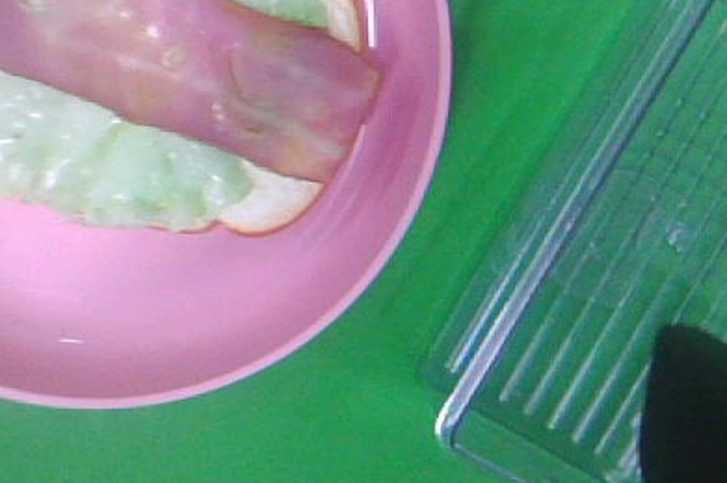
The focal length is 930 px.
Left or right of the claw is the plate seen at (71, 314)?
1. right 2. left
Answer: 2. left
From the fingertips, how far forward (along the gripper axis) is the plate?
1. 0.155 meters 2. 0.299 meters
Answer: 1. 0.155 meters
